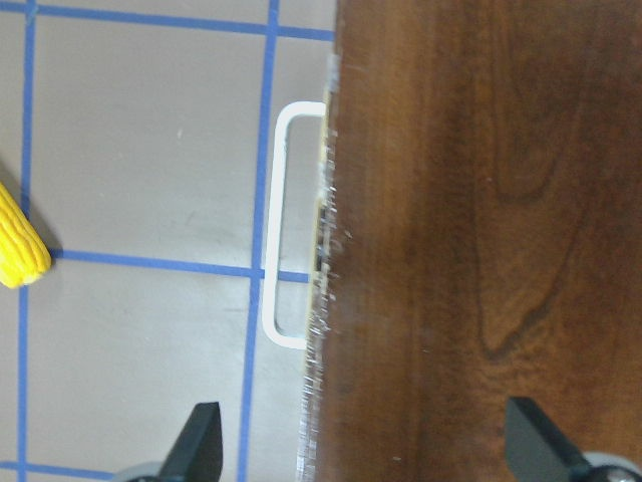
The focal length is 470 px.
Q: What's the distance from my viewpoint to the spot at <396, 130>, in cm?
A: Approximately 25.4 cm.
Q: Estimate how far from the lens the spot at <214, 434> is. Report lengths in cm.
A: It's 13.6 cm away.
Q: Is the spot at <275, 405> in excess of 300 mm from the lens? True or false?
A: true
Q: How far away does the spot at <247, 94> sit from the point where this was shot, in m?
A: Its depth is about 0.460 m.
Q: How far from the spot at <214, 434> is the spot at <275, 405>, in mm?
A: I get 377 mm.
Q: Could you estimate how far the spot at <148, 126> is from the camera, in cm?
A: Roughly 46.5 cm.
